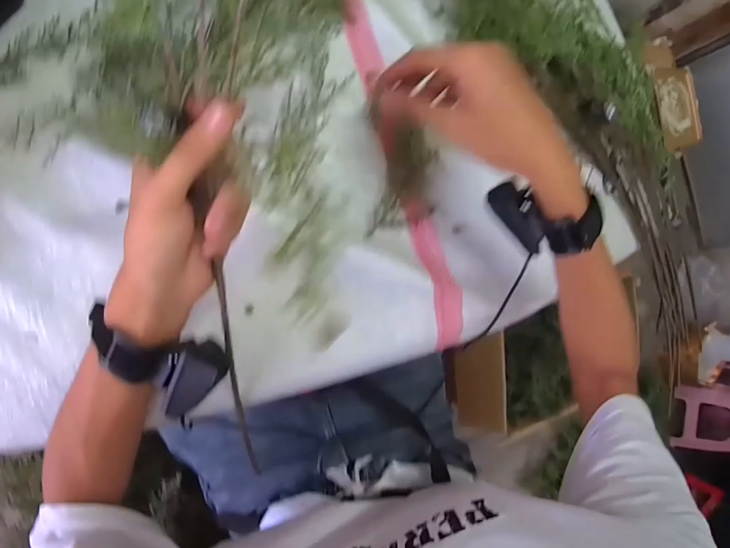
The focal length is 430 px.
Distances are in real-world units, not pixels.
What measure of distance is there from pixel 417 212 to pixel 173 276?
23.6 cm

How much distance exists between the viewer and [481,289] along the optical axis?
410 mm

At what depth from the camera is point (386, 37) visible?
37.8 cm

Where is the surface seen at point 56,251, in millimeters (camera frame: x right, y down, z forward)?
(-259, -13, 294)

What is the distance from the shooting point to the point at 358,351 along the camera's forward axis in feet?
1.249

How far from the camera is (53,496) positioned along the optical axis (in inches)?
9.95

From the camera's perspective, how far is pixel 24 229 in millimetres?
282

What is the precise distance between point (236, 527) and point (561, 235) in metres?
0.547

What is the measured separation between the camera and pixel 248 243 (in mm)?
343

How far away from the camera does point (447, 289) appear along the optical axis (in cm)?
39.8

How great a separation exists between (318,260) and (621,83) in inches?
17.94

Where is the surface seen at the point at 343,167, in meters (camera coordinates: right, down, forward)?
(-0.018, -0.094, 0.372)

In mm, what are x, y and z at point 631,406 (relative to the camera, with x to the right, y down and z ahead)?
(233, 120, 307)

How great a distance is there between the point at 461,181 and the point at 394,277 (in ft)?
0.336

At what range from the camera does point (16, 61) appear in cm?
26.0

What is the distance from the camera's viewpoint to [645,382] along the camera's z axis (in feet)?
4.429

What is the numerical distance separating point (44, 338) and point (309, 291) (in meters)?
0.241
